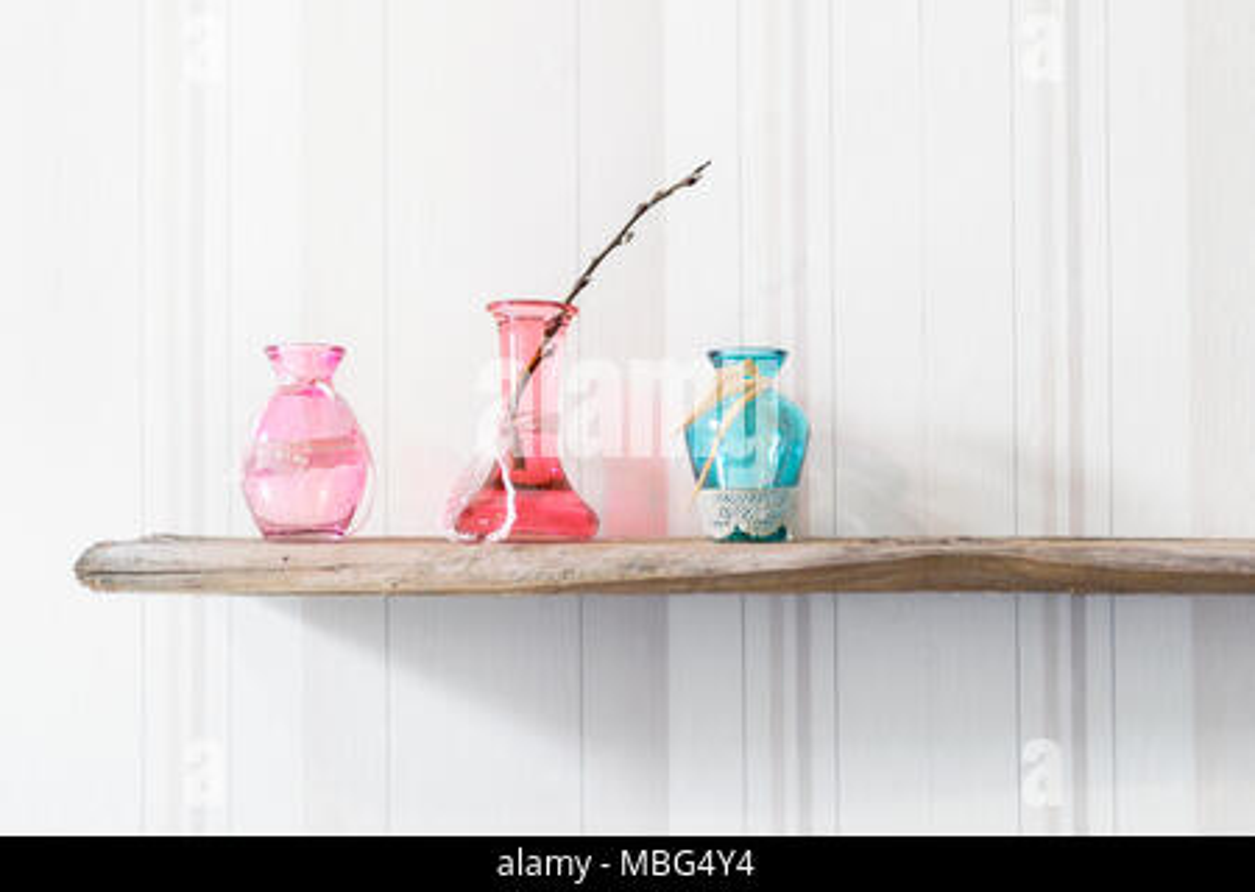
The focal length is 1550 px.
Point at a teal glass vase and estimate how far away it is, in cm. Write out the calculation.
Pixel: (748, 447)
Edges: (746, 347), (748, 539)
Apparent size = √((748 − 746)² + (539 − 347)²) = 192 px
True size ≈ 9.9 cm
Distance = focal length × true size ÷ apparent size = 1550 × 9.9 ÷ 192 = 79.9 cm
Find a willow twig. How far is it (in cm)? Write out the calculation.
Pixel: (587, 282)
Edges: (514, 452), (706, 163)
Apparent size = √((706 − 514)² + (452 − 163)²) = 347 px
True size ≈ 19.0 cm
Distance = focal length × true size ÷ apparent size = 1550 × 19.0 ÷ 347 = 84.9 cm
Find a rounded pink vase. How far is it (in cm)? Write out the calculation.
Pixel: (308, 450)
Edges: (305, 344), (308, 536)
Apparent size = √((308 − 305)² + (536 − 344)²) = 192 px
True size ≈ 10.1 cm
Distance = focal length × true size ÷ apparent size = 1550 × 10.1 ÷ 192 = 81.5 cm
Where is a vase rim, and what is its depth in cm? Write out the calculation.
Pixel: (531, 305)
Edges: (486, 308), (578, 308)
Apparent size = 578 − 486 = 92 px
True size ≈ 4.9 cm
Distance = focal length × true size ÷ apparent size = 1550 × 4.9 ÷ 92 = 82.6 cm
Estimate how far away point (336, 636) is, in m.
0.90
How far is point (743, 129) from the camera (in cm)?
89.3
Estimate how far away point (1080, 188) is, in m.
0.89
